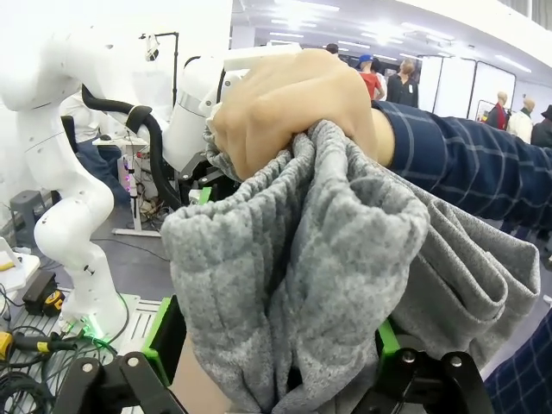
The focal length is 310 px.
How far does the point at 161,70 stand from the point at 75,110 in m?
0.931

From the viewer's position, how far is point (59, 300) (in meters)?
0.748

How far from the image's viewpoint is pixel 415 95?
3.953 meters

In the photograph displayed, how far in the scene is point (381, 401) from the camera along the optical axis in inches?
3.10

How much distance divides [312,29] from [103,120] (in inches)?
187.04

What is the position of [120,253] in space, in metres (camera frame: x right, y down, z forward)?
(-1.261, 0.304, 2.304)

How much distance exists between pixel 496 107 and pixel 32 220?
5007 mm

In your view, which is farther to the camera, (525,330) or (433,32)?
(433,32)

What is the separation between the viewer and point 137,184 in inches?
98.25

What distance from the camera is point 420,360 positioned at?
91 millimetres

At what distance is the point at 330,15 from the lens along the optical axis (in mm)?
4761

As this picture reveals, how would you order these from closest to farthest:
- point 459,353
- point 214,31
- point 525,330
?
point 459,353 < point 525,330 < point 214,31

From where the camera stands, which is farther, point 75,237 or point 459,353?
point 75,237

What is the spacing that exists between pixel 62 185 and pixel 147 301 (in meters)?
0.440

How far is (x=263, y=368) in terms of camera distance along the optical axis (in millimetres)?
107

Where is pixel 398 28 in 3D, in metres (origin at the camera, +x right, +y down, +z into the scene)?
(2.212, -3.373, 4.650)

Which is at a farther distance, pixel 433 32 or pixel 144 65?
pixel 433 32

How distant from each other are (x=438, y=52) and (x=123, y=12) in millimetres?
5419

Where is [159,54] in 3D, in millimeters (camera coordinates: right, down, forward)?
(-937, -1293, 2169)

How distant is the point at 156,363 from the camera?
98mm

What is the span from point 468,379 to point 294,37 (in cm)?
668.7

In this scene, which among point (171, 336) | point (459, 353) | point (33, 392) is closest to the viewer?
point (459, 353)

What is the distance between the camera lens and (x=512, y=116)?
8.900 ft
